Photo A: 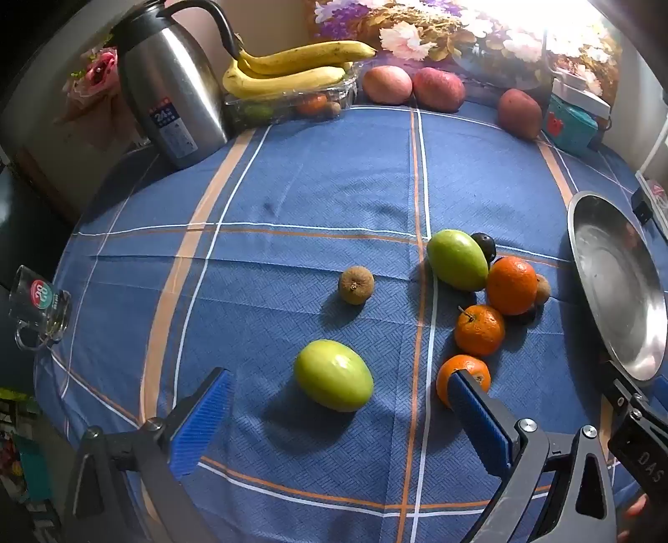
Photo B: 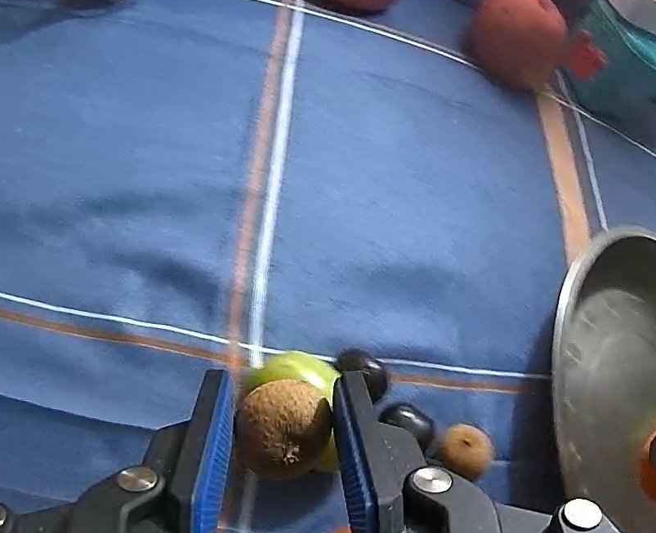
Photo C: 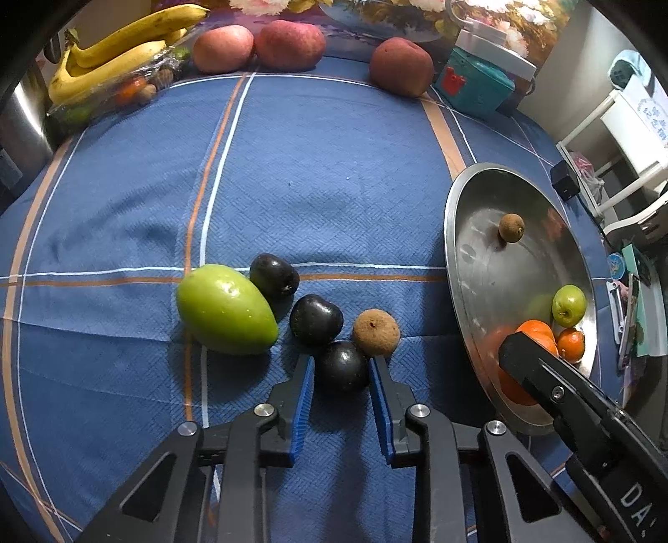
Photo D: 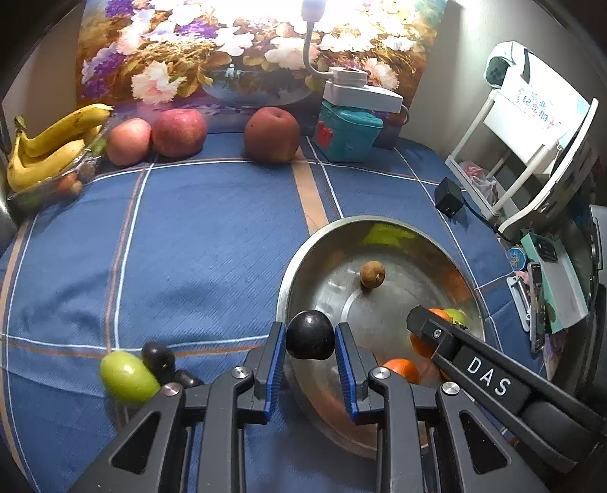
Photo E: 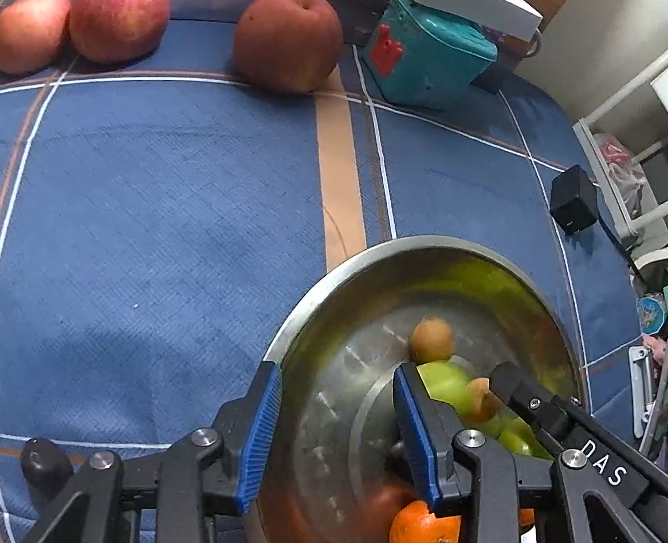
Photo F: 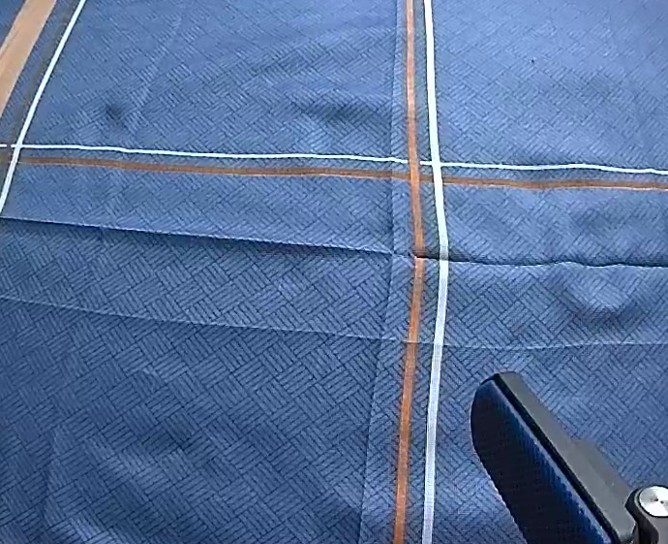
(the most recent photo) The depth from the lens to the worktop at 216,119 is 26.2 cm.
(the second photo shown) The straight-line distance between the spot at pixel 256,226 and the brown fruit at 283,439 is 13.2 cm.
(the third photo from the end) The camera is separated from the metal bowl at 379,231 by 24.1 cm.
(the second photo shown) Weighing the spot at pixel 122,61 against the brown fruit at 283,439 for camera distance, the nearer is the brown fruit at 283,439.
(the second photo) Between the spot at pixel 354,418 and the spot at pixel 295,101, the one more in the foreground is the spot at pixel 354,418.
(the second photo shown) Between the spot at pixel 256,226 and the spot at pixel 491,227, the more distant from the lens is the spot at pixel 491,227.
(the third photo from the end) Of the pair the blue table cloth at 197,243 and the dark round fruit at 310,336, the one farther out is the blue table cloth.
